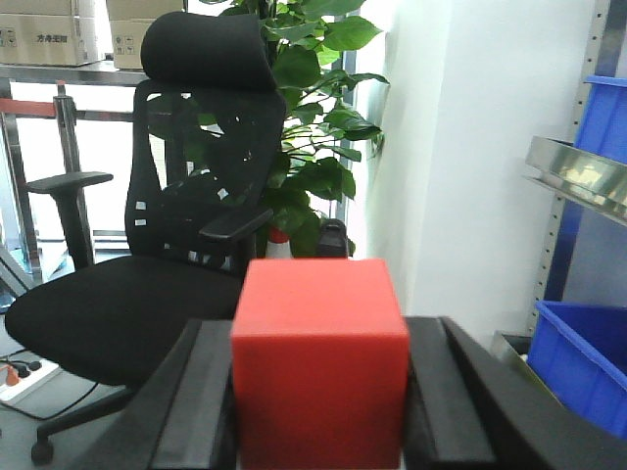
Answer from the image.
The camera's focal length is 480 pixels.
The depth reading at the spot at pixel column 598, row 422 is 98.8 centimeters.
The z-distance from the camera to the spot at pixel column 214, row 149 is 141.5 centimeters.
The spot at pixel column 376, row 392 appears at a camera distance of 8.5 centimeters.
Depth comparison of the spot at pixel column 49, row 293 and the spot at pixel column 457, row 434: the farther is the spot at pixel column 49, row 293.
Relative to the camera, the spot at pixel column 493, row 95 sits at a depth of 124.4 centimeters.
